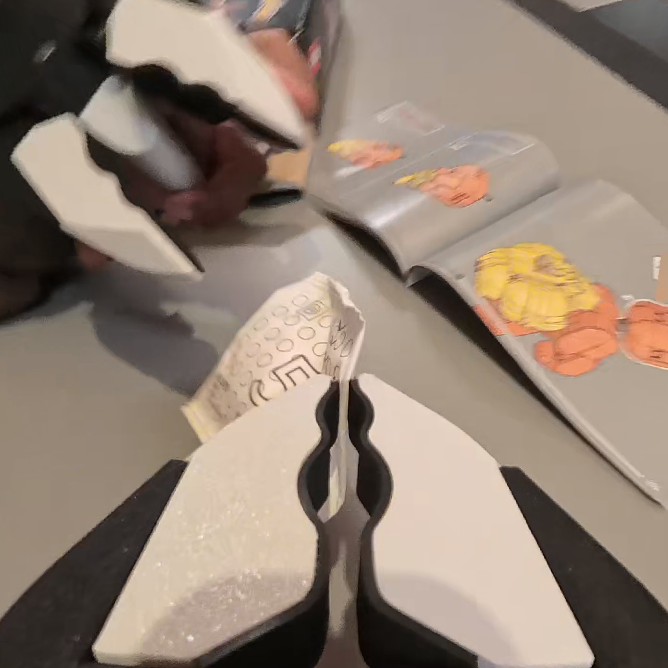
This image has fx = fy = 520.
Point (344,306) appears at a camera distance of 0.149 meters.
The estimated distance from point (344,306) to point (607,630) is 0.103 meters.
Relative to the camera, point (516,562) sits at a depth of 0.072 meters.
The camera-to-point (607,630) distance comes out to 0.062 meters.
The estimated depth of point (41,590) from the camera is 0.068 meters.
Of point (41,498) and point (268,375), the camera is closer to point (268,375).
